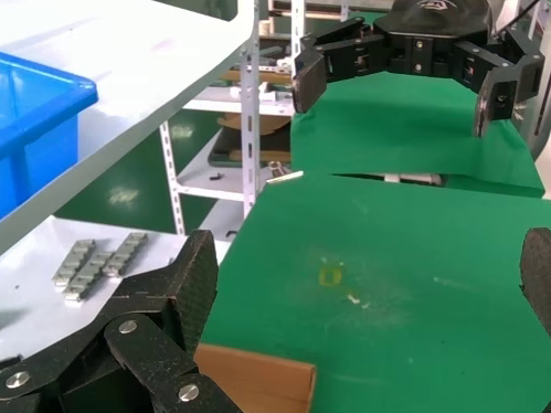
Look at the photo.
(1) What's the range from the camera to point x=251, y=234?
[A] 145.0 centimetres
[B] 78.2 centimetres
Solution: B
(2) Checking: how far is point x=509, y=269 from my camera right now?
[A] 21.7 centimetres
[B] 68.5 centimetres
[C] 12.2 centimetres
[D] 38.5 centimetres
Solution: B
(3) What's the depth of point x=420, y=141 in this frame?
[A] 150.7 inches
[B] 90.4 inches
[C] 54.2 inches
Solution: C
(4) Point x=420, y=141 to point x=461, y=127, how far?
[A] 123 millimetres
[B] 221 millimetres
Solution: A
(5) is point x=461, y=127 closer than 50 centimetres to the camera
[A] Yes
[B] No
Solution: B
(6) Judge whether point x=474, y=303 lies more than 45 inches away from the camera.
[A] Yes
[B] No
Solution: B
